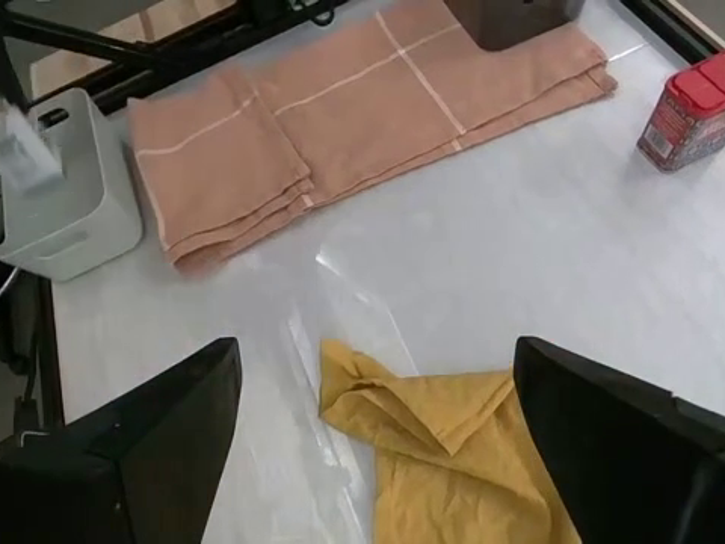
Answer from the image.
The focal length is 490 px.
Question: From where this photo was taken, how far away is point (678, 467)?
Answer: approximately 64 mm

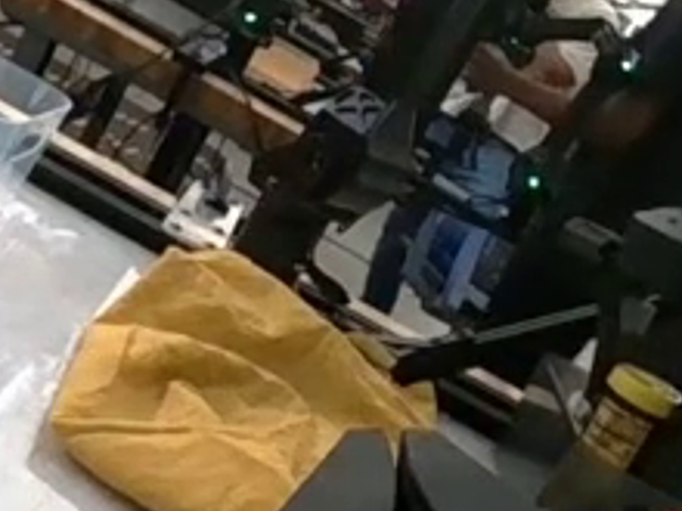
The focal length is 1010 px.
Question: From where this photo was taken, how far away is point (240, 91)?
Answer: approximately 1830 mm

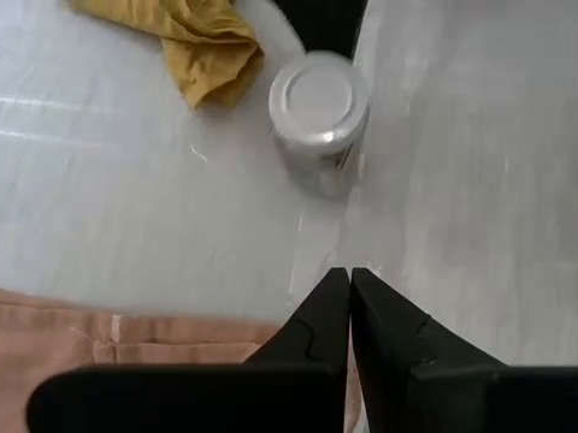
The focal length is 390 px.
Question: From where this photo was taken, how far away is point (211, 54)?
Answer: approximately 280 mm

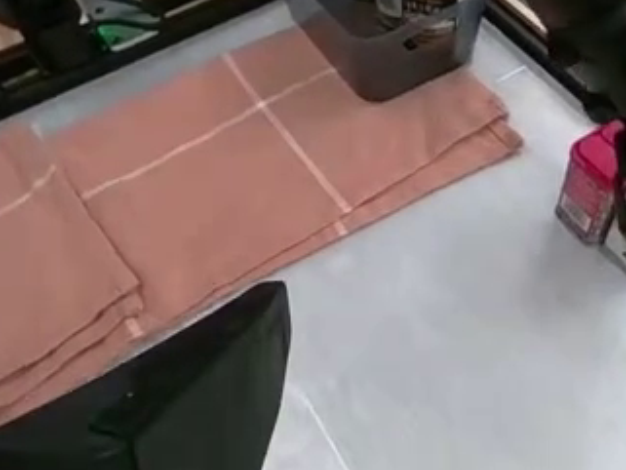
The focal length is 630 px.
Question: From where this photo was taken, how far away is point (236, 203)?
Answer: approximately 533 mm

